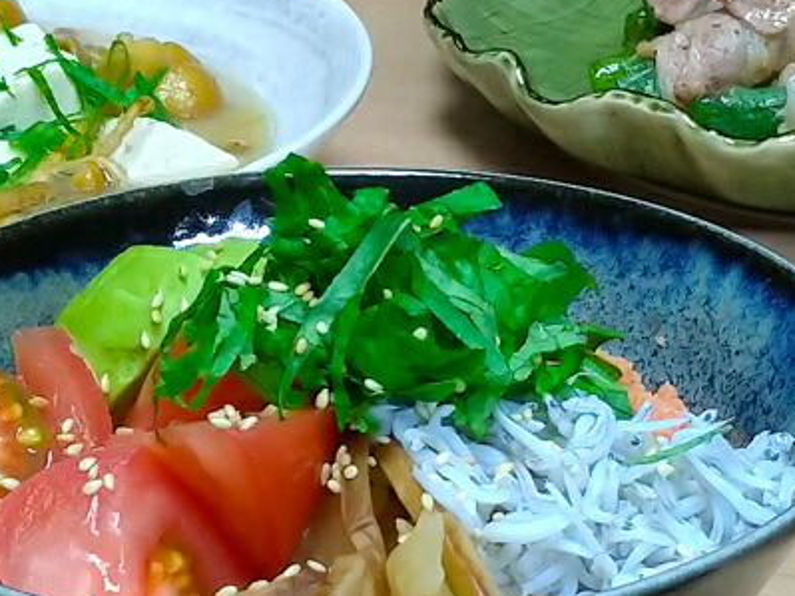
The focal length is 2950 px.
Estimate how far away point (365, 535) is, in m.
0.423
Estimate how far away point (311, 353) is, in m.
0.430
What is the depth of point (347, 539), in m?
0.423
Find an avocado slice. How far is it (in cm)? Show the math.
Location: (132, 307)
Edge pixels: (86, 359), (236, 238)
Span in the image = sqrt((236 - 86)**2 + (359 - 238)**2) = 193 px
Actual span ~ 3.0 cm
Depth = focal length * actual span / span in the image = 2950 * 3.0 / 193 = 45.9 cm
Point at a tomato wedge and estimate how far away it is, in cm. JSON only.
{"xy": [114, 535], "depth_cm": 41.8}
